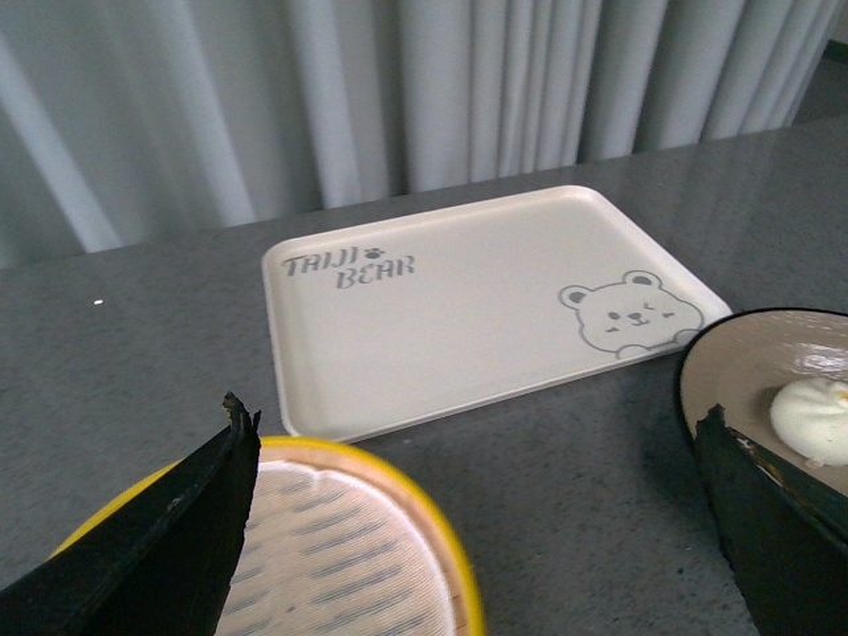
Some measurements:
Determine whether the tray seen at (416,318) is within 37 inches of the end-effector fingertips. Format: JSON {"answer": true}
